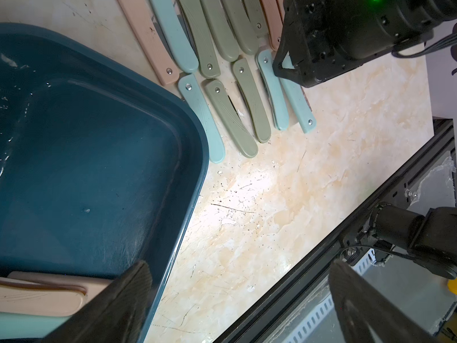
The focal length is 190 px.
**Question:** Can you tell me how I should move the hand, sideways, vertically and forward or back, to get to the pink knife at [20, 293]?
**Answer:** Travel 17.6 cm to the left, 6.9 cm down and 3.3 cm forward.

